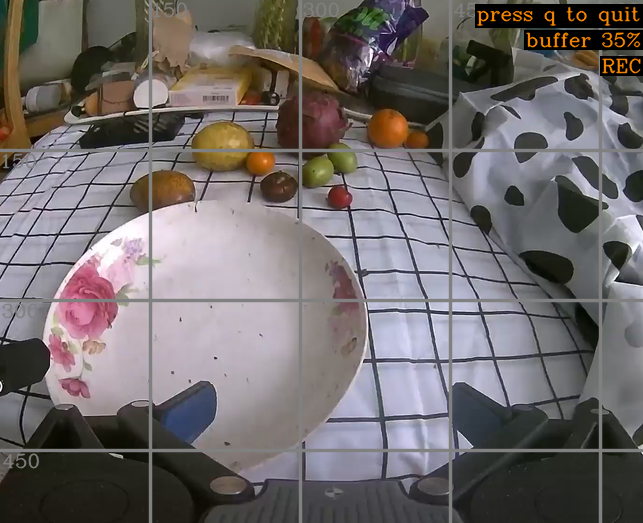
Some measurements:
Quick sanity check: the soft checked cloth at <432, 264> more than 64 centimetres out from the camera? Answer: No.
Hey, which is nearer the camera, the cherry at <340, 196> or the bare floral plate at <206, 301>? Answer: The bare floral plate.
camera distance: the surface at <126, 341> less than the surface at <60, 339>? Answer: No.
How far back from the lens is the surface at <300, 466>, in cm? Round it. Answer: Roughly 17 centimetres.
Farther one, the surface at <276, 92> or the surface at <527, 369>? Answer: The surface at <276, 92>.
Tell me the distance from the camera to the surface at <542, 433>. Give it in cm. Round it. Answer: Roughly 7 centimetres.
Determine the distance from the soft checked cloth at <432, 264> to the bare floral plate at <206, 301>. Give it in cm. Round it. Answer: Roughly 18 centimetres.
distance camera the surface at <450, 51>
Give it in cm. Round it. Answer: Roughly 56 centimetres.
